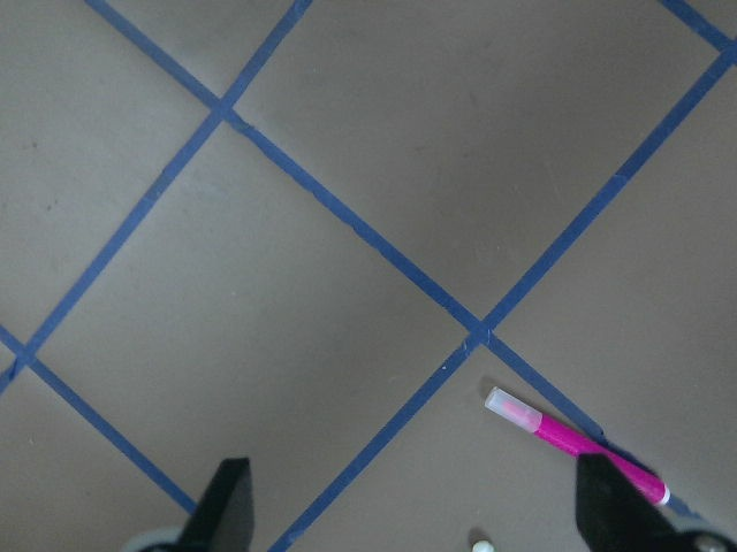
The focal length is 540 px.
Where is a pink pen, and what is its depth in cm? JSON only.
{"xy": [576, 443], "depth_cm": 35.7}
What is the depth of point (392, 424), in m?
0.38
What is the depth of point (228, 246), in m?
0.38
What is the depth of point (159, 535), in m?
0.41
